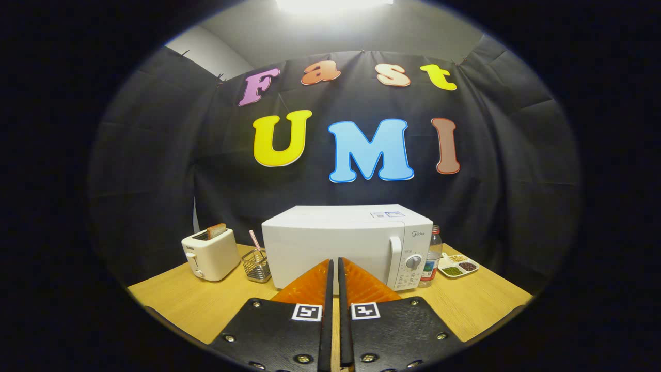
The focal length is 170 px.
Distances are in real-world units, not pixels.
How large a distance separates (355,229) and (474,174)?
725mm

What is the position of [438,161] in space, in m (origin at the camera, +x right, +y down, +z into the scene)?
(0.456, -0.157, 0.642)

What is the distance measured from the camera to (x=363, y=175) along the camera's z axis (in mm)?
675

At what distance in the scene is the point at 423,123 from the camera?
642mm

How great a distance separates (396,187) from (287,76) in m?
0.938

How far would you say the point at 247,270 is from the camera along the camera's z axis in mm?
428

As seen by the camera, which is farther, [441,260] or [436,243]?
[441,260]

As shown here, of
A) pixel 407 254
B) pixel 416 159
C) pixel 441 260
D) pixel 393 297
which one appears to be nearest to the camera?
pixel 393 297

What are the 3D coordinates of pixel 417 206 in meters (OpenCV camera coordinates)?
(0.355, 0.070, 0.671)

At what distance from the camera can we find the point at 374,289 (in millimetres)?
91

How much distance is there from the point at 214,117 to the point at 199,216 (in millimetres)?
727

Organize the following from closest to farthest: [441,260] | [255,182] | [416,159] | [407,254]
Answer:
1. [407,254]
2. [441,260]
3. [416,159]
4. [255,182]

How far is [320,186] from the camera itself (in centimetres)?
70.6

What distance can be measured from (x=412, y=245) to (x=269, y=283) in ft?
1.400

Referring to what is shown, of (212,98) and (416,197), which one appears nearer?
(416,197)

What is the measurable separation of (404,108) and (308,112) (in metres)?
0.452

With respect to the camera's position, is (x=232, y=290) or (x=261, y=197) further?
(x=261, y=197)

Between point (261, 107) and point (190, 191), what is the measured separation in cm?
69.3

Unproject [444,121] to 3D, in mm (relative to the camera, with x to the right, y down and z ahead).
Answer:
(534, -398, 629)

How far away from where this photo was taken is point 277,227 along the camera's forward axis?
1.181ft

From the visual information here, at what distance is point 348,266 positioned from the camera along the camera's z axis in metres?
0.128

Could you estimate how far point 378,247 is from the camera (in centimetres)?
34.8

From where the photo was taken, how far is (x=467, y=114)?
0.608m
